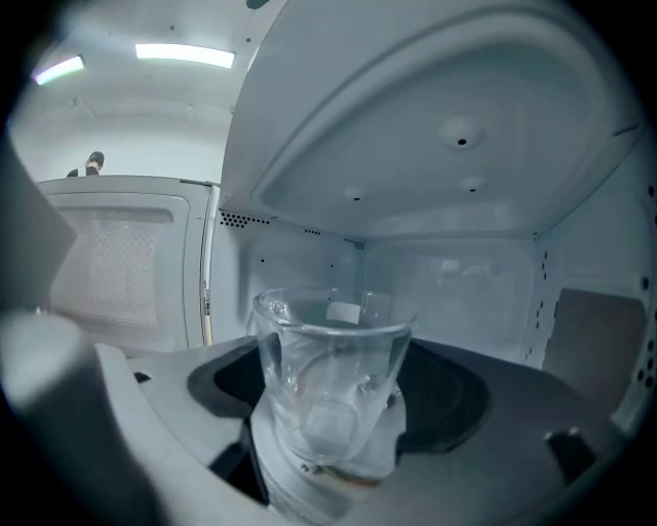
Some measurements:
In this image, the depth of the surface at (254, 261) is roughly 19.0 centimetres.
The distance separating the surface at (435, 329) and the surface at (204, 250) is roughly 32.9 centimetres.
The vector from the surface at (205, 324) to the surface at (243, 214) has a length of 14.1 centimetres.
